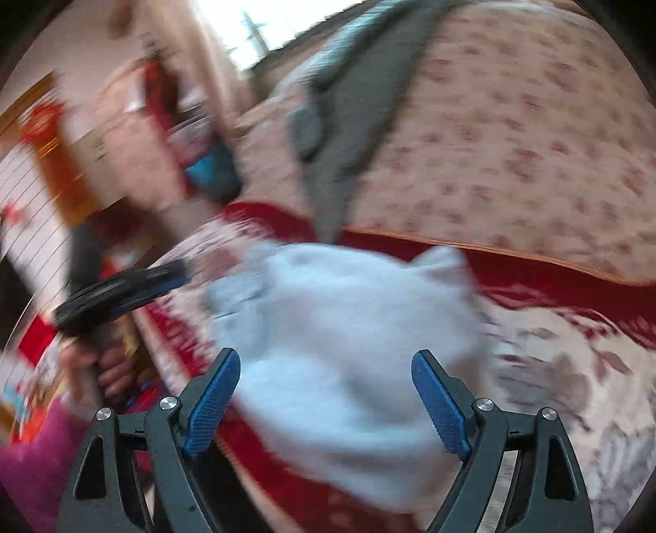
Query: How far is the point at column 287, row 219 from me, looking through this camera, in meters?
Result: about 0.695 m
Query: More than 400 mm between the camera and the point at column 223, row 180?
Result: yes
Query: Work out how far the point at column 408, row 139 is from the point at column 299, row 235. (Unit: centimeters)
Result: about 37.2 cm
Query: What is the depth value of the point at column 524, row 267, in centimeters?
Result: about 31.8 cm
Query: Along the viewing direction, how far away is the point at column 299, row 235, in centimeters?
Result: about 66.2 cm
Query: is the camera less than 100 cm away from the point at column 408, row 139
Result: yes
